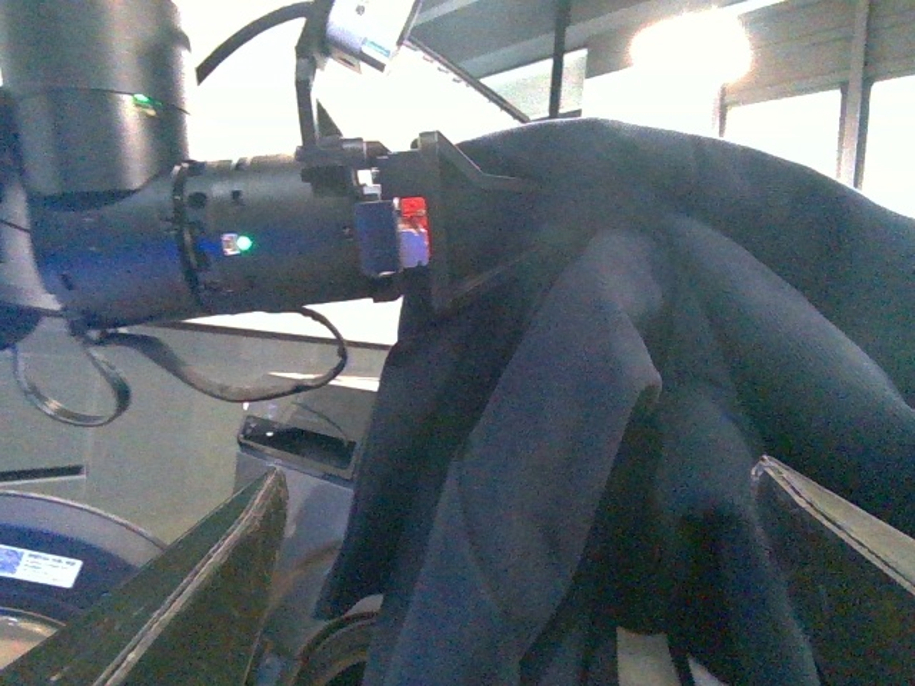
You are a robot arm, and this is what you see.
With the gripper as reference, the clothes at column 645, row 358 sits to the right.
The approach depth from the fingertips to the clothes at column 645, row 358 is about 5.4 cm.
